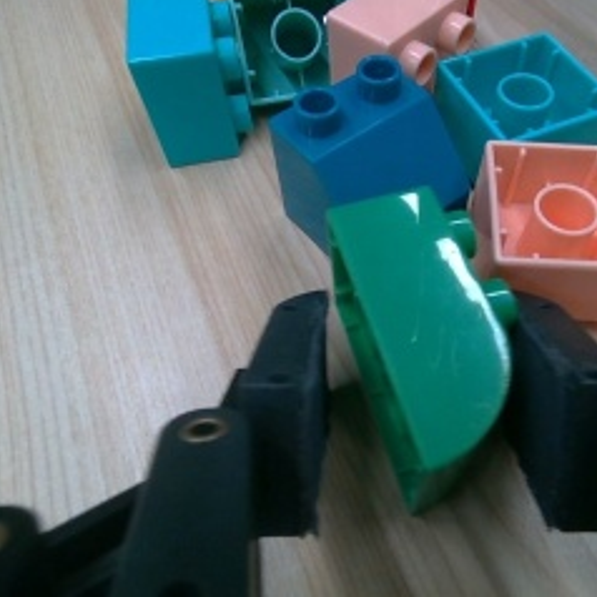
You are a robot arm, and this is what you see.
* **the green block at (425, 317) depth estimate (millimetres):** 79
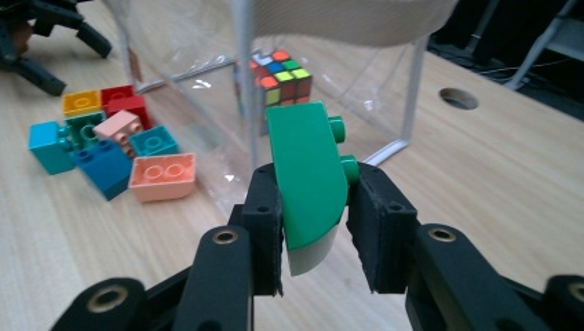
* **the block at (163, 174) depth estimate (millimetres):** 238
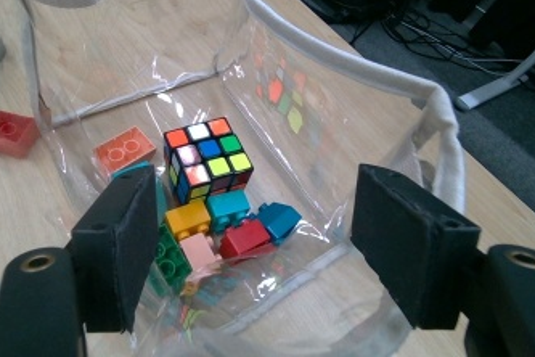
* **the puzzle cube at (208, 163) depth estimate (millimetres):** 271
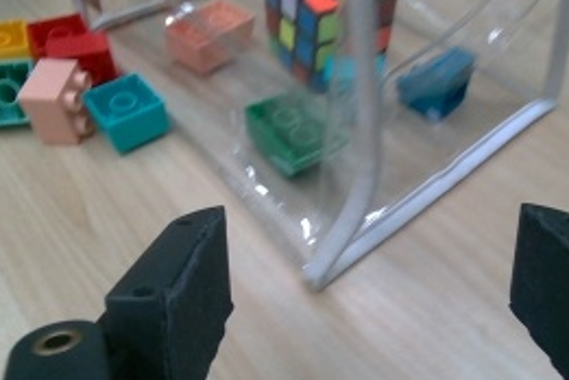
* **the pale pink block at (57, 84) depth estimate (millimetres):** 234
